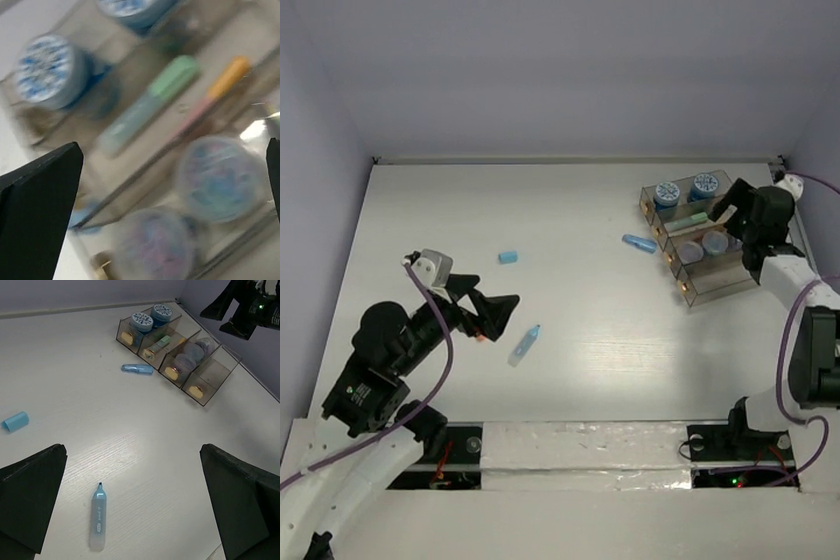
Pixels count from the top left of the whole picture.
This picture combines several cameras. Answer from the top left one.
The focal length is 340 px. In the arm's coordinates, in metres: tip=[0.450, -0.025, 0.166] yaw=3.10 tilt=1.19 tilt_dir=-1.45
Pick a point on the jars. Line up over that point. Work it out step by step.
Jars: at (175, 230)
Where the gripper would land: (227, 167)
Gap right in the picture ≈ -0.039 m
Gap up in the picture ≈ -0.042 m
Picture right, in the arm's axes = (cos(yaw), sin(yaw)) = (cos(3.10), sin(3.10)) = (-0.999, 0.042)
Picture up, in the arm's axes = (-sin(yaw), cos(yaw)) = (-0.042, -0.999)
Move = gap right × picture right + gap up × picture up = -0.039 × (-0.999, 0.042) + (-0.042) × (-0.042, -0.999) = (0.041, 0.040) m
Goal = tip + move = (0.450, -0.025) + (0.041, 0.040) = (0.491, 0.015) m
Distance to move = √(0.041² + 0.040²) = 0.057 m
Already lined up (within 0.02 m)? 0.057 ≥ 0.02, so no
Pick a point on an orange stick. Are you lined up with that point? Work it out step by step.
Orange stick: at (219, 90)
Where the gripper would land: (227, 167)
Gap right in the picture ≈ -0.011 m
Gap up in the picture ≈ 0.065 m
Picture right, in the arm's axes = (cos(yaw), sin(yaw)) = (cos(3.10), sin(3.10)) = (-0.999, 0.042)
Picture up, in the arm's axes = (-sin(yaw), cos(yaw)) = (-0.042, -0.999)
Move = gap right × picture right + gap up × picture up = -0.011 × (-0.999, 0.042) + 0.065 × (-0.042, -0.999) = (0.008, -0.065) m
Goal = tip + move = (0.450, -0.025) + (0.008, -0.065) = (0.458, -0.090) m
Distance to move = √(0.008² + (-0.065)²) = 0.065 m
Lined up (within 0.02 m)? 0.065 ≥ 0.02, so no
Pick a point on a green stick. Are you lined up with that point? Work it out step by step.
Green stick: at (150, 107)
Where the gripper would land: (227, 167)
Gap right in the picture ≈ -0.077 m
Gap up in the picture ≈ 0.059 m
Picture right, in the arm's axes = (cos(yaw), sin(yaw)) = (cos(3.10), sin(3.10)) = (-0.999, 0.042)
Picture up, in the arm's axes = (-sin(yaw), cos(yaw)) = (-0.042, -0.999)
Move = gap right × picture right + gap up × picture up = -0.077 × (-0.999, 0.042) + 0.059 × (-0.042, -0.999) = (0.074, -0.062) m
Goal = tip + move = (0.450, -0.025) + (0.074, -0.062) = (0.524, -0.087) m
Distance to move = √(0.074² + (-0.062)²) = 0.097 m
Lined up (within 0.02 m)? 0.097 ≥ 0.02, so no
